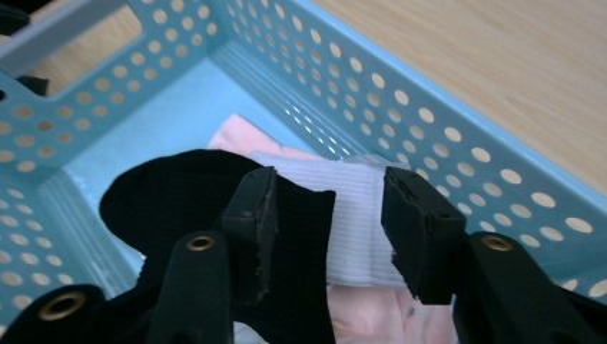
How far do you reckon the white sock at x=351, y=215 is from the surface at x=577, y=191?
About 98 millimetres.

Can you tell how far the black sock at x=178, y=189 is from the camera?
About 183 millimetres.

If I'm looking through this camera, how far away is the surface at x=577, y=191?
About 116 millimetres.

